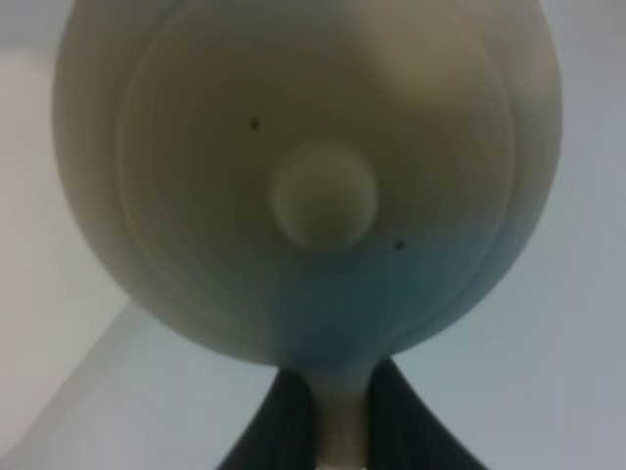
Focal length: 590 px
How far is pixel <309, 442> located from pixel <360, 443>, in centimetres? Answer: 1.6
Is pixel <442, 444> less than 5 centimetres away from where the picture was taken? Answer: Nope
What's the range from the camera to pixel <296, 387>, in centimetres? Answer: 10.3
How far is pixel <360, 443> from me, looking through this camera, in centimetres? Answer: 11.0
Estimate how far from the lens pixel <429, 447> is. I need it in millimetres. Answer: 83
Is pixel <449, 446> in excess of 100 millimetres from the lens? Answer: Nope
